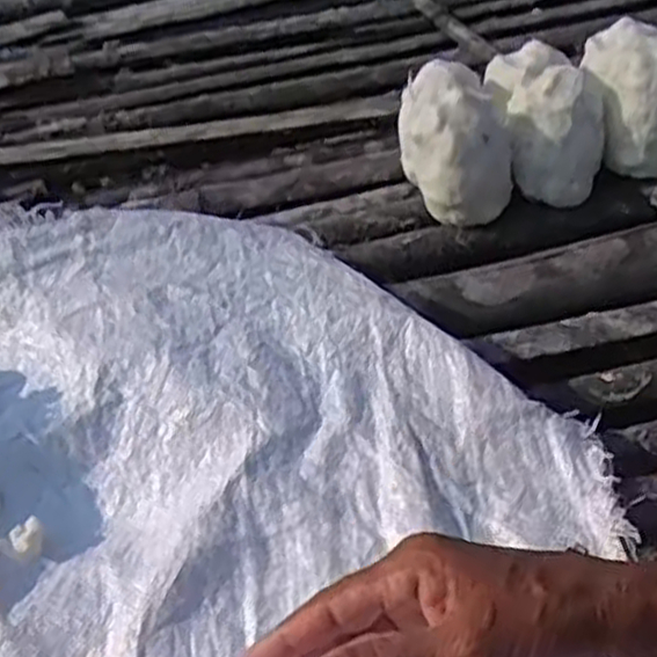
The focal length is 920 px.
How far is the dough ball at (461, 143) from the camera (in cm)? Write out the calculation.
Edges: (445, 60), (463, 227)
True span ~ 14.5 cm
Span in the image = sqrt((463 - 445)**2 + (227 - 60)**2) = 168 px
Distance = focal length * true span / span in the image = 920 * 14.5 / 168 = 79.4 cm
